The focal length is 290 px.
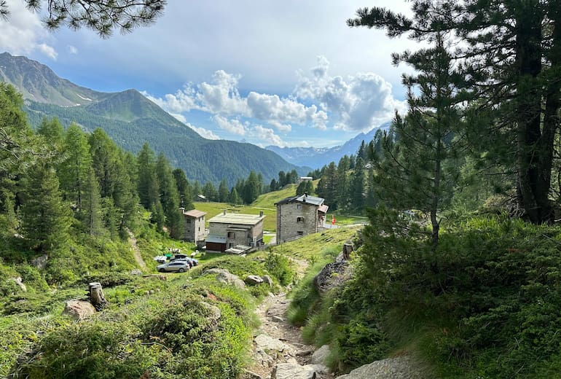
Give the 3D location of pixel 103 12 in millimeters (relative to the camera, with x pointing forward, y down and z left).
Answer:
(7180, -4460, 4441)

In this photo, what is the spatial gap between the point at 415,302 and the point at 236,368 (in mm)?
4209

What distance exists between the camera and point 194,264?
38094mm

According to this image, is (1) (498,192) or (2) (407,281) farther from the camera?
(1) (498,192)

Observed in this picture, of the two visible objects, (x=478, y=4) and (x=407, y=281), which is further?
(x=478, y=4)

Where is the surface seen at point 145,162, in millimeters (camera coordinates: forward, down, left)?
(63531, -6077, 30062)

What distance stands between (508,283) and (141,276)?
19242 millimetres

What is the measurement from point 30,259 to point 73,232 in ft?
27.9

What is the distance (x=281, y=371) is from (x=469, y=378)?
3.96 meters

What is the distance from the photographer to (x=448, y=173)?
613 cm

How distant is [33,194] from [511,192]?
32040 mm

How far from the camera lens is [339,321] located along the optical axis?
7.98 metres

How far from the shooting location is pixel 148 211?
2263 inches

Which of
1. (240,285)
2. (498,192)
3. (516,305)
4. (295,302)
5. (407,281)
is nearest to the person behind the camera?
(516,305)

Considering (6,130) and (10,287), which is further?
(10,287)

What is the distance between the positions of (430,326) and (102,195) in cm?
4877

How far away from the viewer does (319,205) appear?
47.0 meters

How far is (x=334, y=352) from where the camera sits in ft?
22.0

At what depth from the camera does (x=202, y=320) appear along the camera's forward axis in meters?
7.46

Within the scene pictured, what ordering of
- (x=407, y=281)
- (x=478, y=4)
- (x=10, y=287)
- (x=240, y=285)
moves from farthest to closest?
(x=10, y=287) → (x=240, y=285) → (x=478, y=4) → (x=407, y=281)

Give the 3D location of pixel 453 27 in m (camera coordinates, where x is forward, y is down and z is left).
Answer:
(8.13, -4.62, -4.93)

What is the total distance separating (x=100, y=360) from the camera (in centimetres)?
537

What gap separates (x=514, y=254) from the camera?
5.70 m
